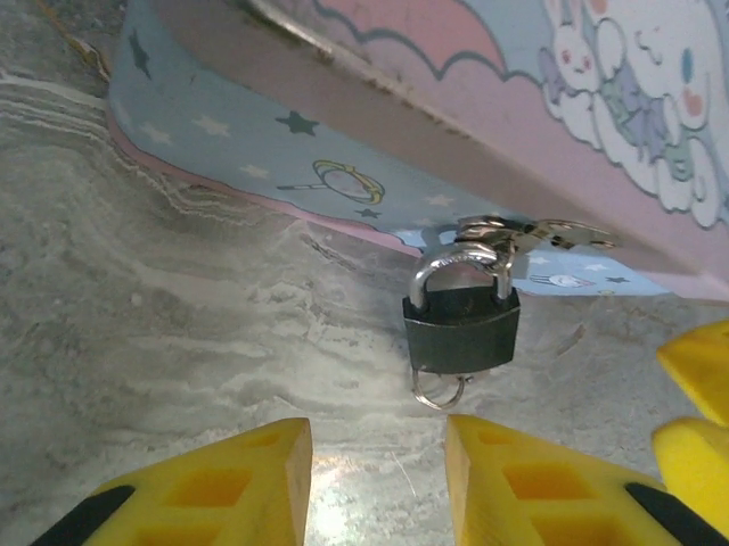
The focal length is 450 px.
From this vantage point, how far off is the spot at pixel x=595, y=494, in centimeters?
6.1 centimeters
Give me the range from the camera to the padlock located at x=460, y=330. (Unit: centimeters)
11.5 centimeters
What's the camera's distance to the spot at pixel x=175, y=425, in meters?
0.105 meters
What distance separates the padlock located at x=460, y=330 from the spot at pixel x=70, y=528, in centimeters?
8.8 centimeters
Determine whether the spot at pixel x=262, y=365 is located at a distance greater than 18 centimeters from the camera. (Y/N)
N
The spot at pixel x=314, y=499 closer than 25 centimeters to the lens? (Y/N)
Y
